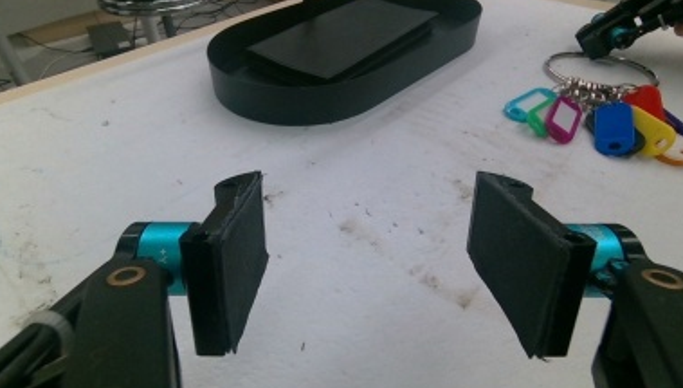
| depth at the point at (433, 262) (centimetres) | 19.4 |
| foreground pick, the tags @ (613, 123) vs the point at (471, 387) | point at (471, 387) |
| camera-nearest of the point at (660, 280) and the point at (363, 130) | point at (660, 280) |
